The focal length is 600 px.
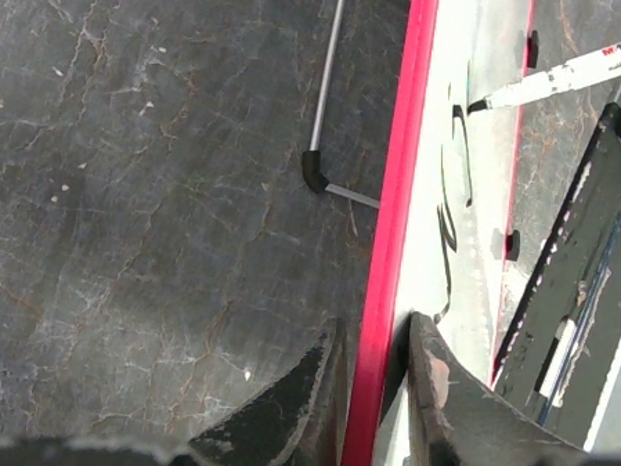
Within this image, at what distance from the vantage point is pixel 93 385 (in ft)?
0.966

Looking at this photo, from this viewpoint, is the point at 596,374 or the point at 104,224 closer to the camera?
the point at 104,224

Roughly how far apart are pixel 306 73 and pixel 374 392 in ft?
0.932

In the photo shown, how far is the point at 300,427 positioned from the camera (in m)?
0.081

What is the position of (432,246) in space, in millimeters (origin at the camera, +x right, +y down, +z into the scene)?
(32, 4, 153)

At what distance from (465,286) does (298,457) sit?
0.506ft

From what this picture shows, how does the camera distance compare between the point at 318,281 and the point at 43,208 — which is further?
the point at 318,281

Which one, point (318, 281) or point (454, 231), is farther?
point (318, 281)

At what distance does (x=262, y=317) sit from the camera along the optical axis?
33.9 centimetres

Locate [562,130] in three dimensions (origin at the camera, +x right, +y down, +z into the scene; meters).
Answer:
(0.214, -0.087, 0.489)

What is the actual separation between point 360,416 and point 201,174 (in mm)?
235

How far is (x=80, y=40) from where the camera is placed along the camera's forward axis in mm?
310

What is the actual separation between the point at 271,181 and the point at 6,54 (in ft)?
0.460

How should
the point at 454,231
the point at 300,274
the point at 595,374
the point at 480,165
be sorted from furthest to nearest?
the point at 595,374, the point at 300,274, the point at 480,165, the point at 454,231

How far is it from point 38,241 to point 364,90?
0.696ft

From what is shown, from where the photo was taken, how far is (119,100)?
316 mm

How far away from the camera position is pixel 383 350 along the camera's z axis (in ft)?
0.397

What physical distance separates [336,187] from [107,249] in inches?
5.46

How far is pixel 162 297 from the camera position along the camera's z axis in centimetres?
31.5

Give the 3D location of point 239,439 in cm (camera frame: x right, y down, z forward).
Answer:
(-0.9, 2.6, 7.7)

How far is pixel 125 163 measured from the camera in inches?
12.34

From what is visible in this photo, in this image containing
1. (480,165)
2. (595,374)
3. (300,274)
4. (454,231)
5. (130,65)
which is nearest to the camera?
(454,231)

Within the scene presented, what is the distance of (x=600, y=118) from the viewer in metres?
0.521
